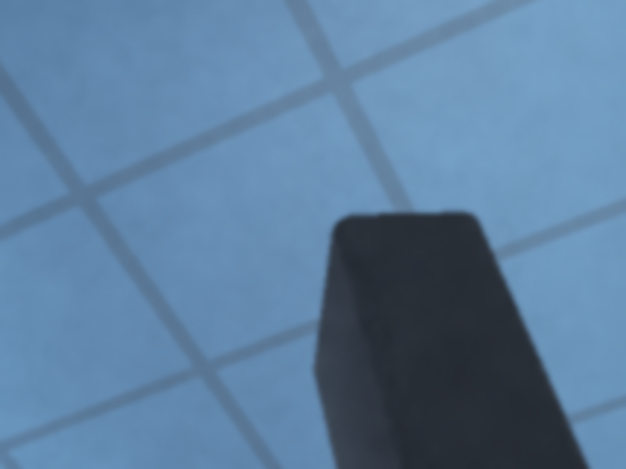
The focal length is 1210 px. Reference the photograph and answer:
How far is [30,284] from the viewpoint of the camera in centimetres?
23.2

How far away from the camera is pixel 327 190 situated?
8.98 inches

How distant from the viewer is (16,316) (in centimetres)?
23.7

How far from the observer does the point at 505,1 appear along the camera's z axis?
20.9cm

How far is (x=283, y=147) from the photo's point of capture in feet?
0.72
